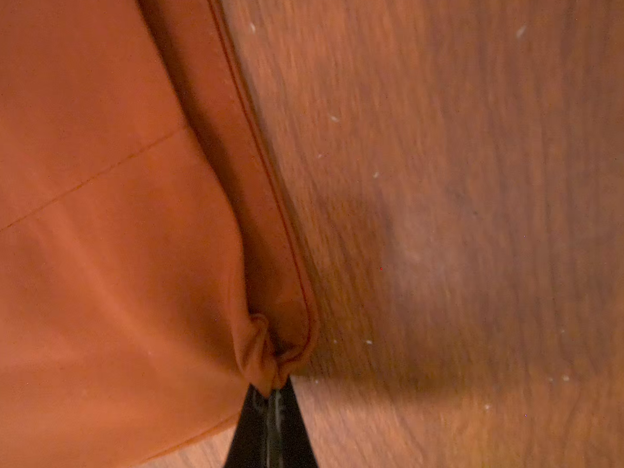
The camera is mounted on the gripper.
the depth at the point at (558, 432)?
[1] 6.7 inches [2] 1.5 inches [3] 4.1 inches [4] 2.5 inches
[3]
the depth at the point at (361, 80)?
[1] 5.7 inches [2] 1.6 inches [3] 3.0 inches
[3]
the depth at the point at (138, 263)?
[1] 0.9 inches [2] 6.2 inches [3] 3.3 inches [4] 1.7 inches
[3]
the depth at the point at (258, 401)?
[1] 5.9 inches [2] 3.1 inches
[2]
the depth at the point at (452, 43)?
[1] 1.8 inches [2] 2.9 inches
[2]
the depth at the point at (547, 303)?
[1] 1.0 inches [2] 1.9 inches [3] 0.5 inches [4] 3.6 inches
[4]
